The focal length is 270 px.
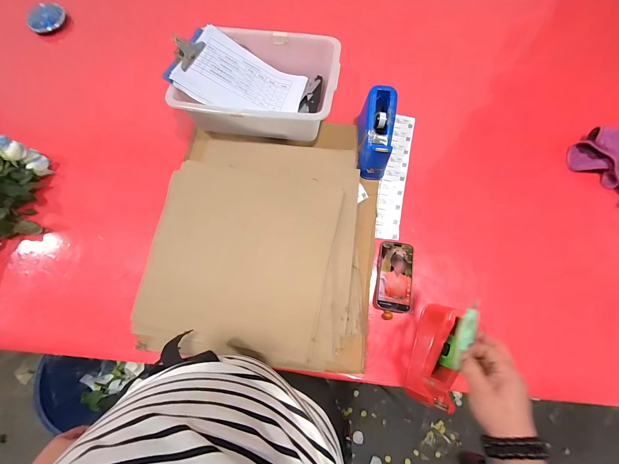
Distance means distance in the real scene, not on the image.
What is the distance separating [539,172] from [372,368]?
68.3 cm

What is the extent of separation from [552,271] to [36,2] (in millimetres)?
1736

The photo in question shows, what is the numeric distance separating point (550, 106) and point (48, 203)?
1.506 meters

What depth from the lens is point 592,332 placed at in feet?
2.084

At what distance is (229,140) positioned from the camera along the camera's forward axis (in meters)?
0.743

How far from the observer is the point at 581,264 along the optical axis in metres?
0.671

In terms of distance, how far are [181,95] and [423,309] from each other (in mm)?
779

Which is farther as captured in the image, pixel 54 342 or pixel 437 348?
pixel 54 342

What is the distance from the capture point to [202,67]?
0.691 meters

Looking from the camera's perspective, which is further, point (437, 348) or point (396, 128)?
point (396, 128)

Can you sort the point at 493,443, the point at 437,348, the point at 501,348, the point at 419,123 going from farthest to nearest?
the point at 419,123 → the point at 437,348 → the point at 501,348 → the point at 493,443

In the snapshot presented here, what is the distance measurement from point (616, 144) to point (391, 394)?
1.207 m

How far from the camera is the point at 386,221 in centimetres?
69.1

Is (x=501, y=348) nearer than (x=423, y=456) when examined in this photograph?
Yes

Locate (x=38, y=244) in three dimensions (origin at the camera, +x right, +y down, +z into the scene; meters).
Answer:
(-0.727, 0.035, 0.723)

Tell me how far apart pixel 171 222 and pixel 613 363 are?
41.91 inches

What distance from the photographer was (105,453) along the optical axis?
23.2 cm

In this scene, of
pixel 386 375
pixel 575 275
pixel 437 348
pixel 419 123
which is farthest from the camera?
pixel 419 123

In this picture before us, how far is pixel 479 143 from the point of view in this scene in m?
0.801

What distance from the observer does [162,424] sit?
0.250 meters

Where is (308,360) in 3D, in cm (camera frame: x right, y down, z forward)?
(-0.1, 27.7, 58.3)

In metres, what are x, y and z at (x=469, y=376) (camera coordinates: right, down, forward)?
(0.225, 0.204, 0.381)

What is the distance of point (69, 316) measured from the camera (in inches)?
26.74
